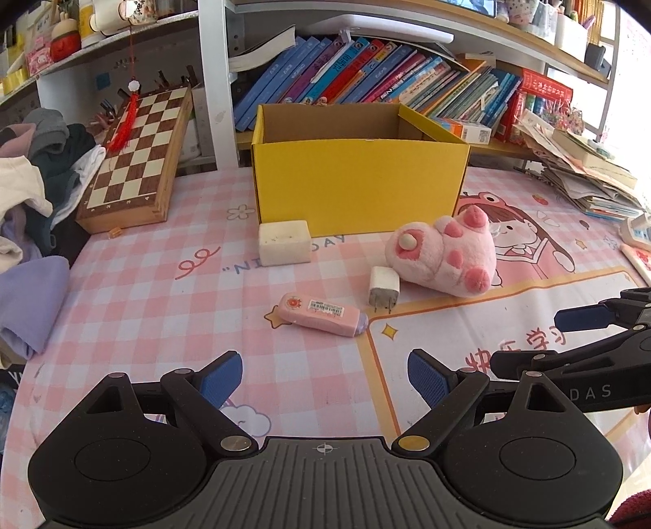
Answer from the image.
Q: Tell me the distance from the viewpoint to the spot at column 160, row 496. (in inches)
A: Around 1.6 in
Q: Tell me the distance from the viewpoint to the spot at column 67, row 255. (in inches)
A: Around 11.9 in
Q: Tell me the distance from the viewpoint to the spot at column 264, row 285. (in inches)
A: Around 11.5 in
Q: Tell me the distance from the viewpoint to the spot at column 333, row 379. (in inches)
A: Around 8.8 in
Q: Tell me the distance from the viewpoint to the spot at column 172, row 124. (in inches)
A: Around 15.1 in
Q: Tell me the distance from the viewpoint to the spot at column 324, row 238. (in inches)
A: Around 13.7 in
